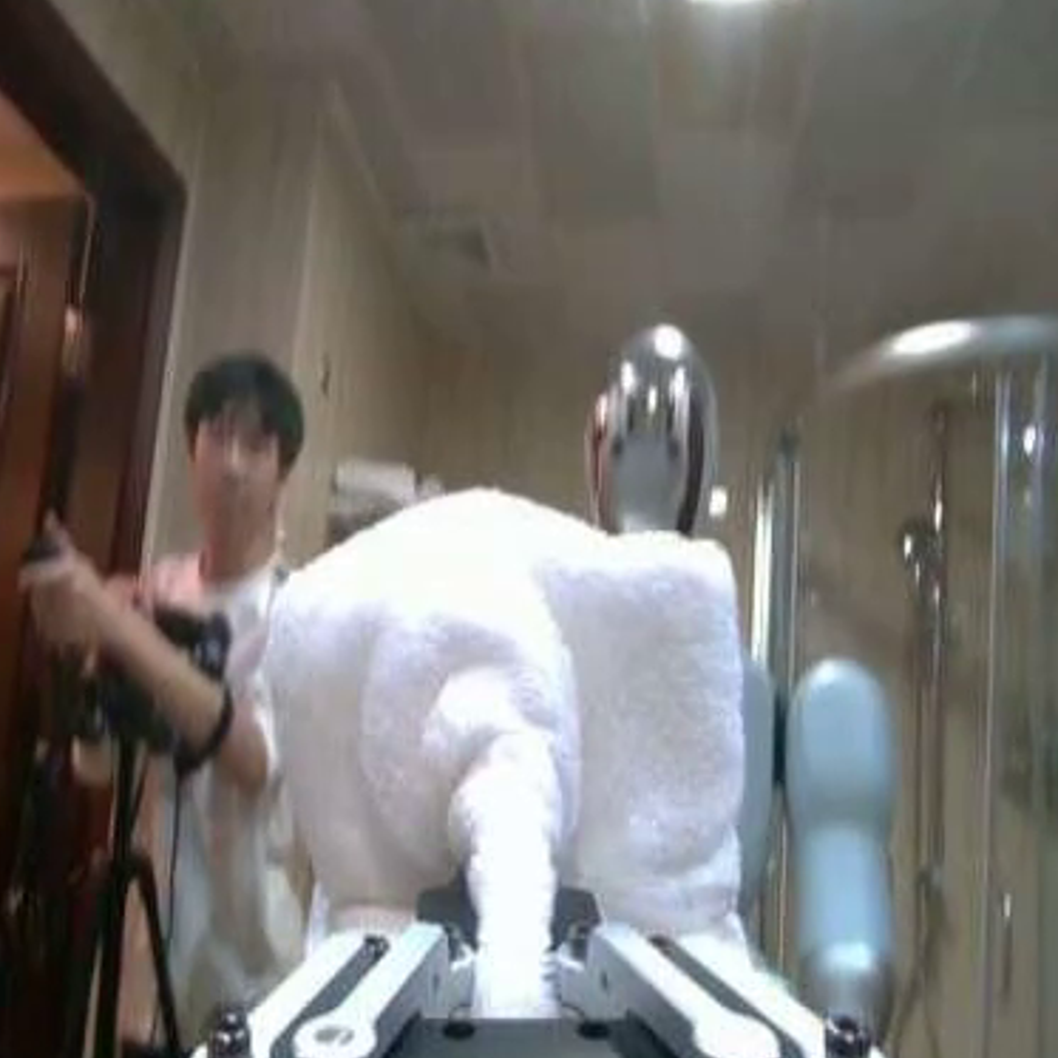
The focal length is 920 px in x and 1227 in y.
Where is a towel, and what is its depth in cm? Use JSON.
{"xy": [509, 682], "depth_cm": 18.9}
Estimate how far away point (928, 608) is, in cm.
220.8
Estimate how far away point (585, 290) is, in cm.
251.7
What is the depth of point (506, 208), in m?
2.260
